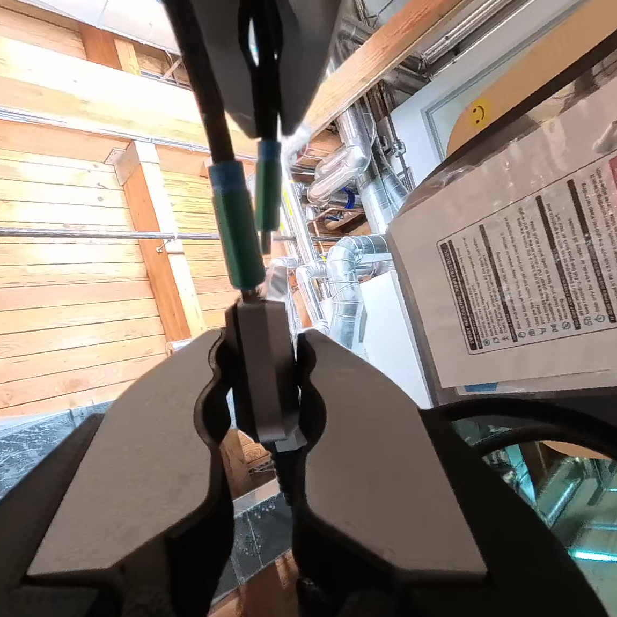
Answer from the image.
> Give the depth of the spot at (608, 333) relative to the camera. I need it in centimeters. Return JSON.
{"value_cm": 37}
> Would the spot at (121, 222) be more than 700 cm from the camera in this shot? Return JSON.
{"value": false}
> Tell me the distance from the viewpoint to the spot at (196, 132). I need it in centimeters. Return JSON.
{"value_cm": 299}
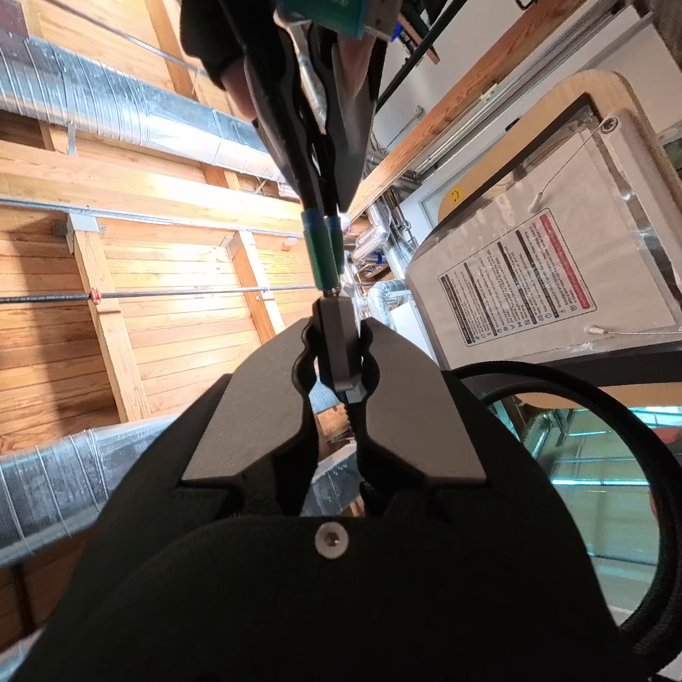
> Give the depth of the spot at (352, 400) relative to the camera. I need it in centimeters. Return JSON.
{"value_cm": 13}
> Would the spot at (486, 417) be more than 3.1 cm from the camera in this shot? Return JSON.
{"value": true}
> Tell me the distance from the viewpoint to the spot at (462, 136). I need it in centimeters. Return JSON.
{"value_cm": 402}
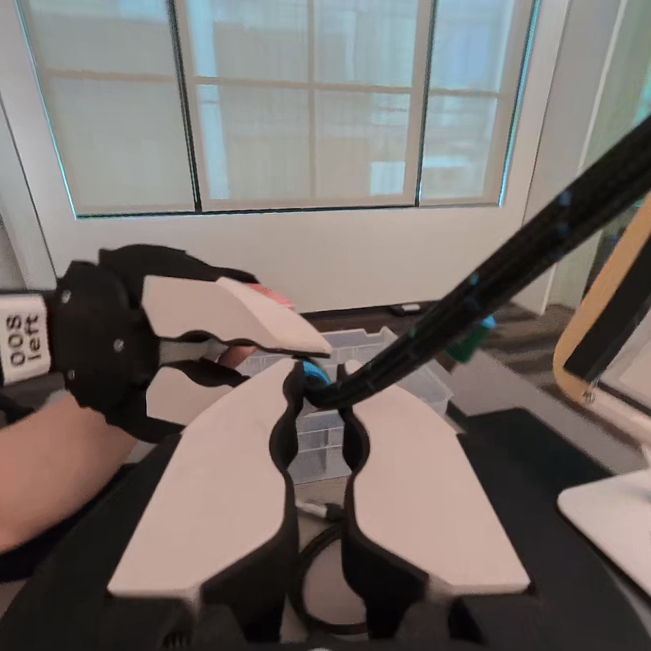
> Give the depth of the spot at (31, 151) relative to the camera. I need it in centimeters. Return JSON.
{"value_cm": 242}
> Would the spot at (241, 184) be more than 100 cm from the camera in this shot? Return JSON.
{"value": true}
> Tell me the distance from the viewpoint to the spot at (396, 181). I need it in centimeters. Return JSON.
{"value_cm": 314}
